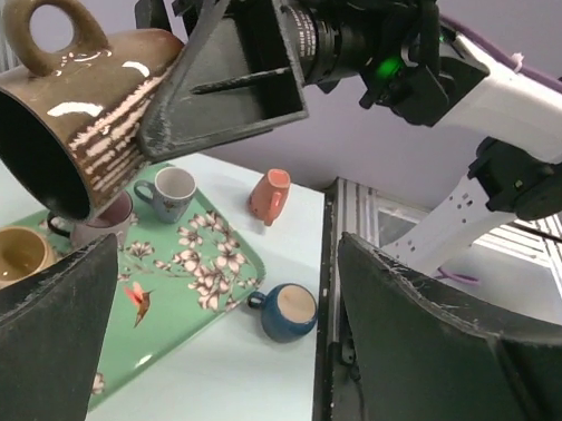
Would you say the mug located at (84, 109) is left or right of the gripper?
The answer is left.
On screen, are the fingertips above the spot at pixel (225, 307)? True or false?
True.
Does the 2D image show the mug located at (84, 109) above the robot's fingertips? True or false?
True.
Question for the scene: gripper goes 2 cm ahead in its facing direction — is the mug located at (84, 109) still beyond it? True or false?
True
